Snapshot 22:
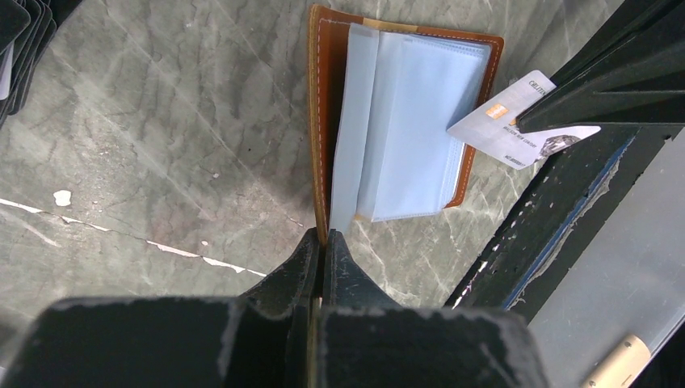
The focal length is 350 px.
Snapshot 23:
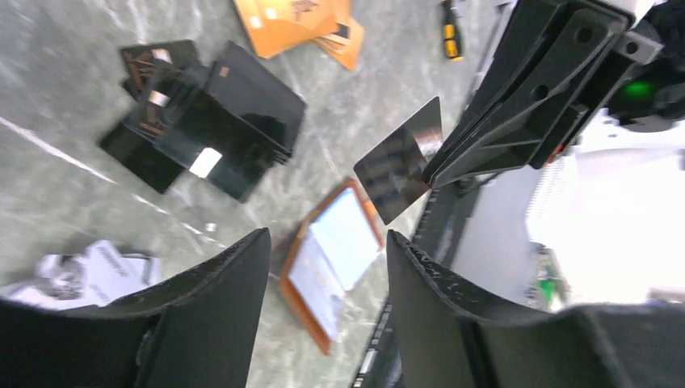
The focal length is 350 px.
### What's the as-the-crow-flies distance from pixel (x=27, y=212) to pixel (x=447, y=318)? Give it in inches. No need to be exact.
10 inches.

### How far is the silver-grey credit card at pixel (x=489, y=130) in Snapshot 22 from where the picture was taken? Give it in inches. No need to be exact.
8 inches.

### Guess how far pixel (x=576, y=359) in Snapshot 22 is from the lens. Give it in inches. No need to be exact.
17 inches.

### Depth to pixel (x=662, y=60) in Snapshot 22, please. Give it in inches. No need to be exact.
6 inches.

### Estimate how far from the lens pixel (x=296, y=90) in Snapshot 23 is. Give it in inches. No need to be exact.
13 inches.

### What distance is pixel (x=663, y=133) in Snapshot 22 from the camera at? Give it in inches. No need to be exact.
12 inches.

